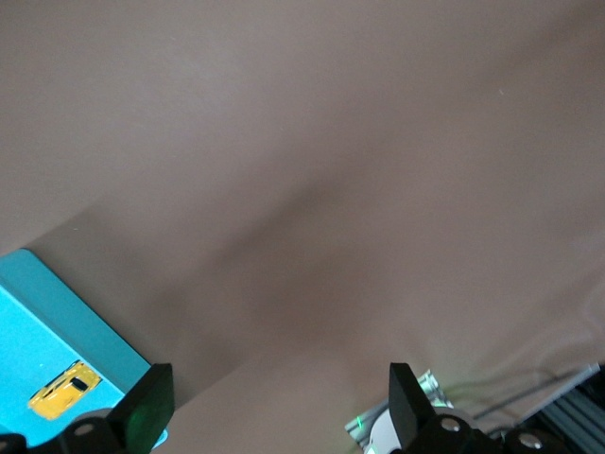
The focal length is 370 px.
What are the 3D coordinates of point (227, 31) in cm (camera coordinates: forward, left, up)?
(46.4, 9.9, 25.4)

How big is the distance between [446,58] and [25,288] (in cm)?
63.5

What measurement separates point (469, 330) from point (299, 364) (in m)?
0.325

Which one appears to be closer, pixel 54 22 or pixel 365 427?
pixel 54 22

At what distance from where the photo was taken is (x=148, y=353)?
1.867 ft

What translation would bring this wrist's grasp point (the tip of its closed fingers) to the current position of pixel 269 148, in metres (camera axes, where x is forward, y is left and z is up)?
(0.352, 0.040, 0.178)

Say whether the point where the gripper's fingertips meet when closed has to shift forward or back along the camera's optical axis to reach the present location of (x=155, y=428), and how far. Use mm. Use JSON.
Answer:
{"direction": "back", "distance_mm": 31}

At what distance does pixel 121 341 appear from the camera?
1.787 feet

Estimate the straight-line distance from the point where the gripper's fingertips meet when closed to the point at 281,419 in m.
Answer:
0.564

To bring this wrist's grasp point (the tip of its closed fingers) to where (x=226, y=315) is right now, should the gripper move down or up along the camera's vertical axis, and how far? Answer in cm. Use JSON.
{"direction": "down", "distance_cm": 7.0}

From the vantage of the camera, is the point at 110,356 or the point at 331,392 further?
the point at 331,392

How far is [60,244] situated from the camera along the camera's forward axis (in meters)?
0.497

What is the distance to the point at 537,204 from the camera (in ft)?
2.070

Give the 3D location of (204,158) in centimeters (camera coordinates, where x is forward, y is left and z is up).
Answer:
(50.2, 13.8, 10.0)

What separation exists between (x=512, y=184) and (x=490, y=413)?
48.2cm

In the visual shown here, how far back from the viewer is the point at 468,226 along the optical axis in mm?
616

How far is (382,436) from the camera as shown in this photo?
66.2cm

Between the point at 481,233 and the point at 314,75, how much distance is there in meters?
0.383

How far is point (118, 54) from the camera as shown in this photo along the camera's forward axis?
1.467ft

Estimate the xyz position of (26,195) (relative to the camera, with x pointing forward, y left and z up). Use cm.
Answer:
(47.2, 36.2, 4.7)

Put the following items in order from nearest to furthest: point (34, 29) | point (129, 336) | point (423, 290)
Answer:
point (34, 29) → point (129, 336) → point (423, 290)

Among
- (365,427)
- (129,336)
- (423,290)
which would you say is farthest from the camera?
(365,427)

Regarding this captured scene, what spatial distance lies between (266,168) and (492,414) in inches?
27.26

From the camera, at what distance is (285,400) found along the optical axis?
64.4 cm

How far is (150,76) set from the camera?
0.461m

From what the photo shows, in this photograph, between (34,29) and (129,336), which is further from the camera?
(129,336)

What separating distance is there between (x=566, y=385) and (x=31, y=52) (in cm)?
109.1
